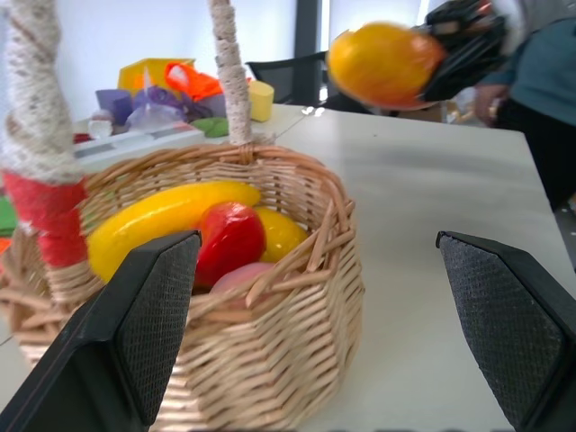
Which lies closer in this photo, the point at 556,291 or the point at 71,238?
the point at 556,291

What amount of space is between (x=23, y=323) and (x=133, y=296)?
0.392ft

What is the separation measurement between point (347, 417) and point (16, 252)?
0.194m

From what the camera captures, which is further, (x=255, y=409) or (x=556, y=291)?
(x=255, y=409)

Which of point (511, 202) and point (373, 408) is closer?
point (373, 408)

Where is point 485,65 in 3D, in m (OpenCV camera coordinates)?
(0.143, -0.109, 0.257)

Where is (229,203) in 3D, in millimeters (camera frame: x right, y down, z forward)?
(-40, -8, 244)

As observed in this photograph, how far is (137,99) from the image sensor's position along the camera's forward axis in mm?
605

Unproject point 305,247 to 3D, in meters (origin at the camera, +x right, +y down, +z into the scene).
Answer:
(0.008, 0.015, 0.166)

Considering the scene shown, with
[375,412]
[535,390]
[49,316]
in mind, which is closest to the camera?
[535,390]

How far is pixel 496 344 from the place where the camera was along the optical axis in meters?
0.076

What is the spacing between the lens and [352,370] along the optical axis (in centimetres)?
22.5

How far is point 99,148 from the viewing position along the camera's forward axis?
48.6cm

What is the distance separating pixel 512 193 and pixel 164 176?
411 millimetres

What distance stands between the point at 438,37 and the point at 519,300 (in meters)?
0.267

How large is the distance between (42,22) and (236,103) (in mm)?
170

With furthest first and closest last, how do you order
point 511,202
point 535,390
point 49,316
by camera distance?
1. point 511,202
2. point 49,316
3. point 535,390

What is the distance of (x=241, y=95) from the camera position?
268 mm

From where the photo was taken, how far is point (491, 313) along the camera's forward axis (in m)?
0.077

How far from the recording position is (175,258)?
0.084 meters

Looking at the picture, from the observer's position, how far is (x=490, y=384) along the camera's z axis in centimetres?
7.8

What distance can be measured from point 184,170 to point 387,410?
0.225 metres

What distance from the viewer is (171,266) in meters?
0.081
